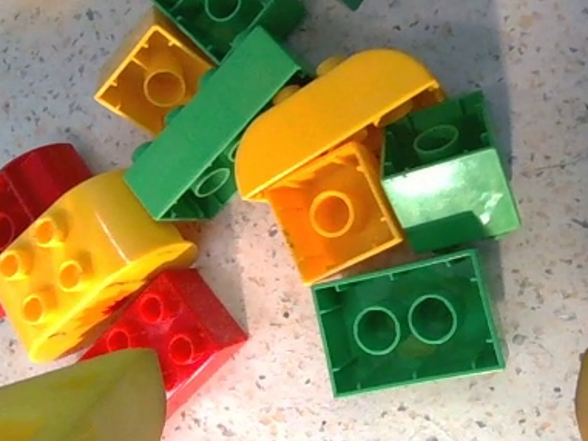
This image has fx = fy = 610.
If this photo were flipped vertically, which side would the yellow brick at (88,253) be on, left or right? Left.
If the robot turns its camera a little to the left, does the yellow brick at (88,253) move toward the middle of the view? Yes.
